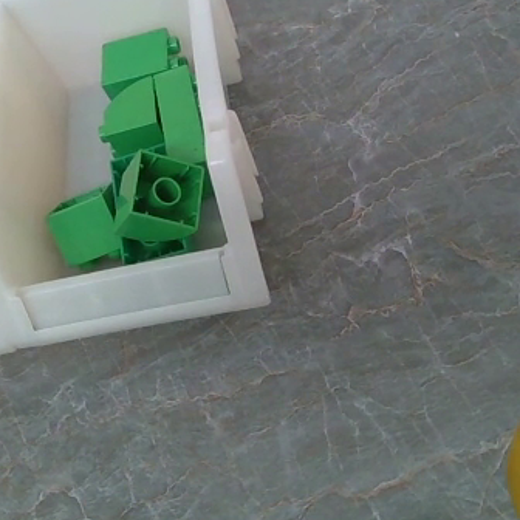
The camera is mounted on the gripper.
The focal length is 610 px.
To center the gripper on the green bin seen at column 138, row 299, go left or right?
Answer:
left
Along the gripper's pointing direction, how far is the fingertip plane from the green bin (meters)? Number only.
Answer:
0.149
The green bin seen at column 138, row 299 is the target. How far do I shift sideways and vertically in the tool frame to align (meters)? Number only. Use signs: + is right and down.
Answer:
-0.029, 0.073
